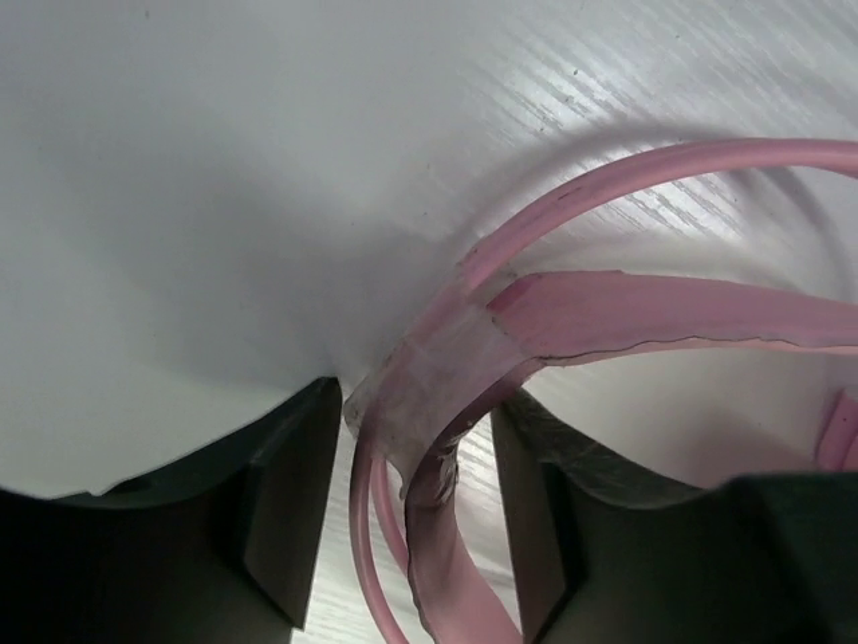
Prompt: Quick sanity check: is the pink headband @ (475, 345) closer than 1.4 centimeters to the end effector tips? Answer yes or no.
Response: no

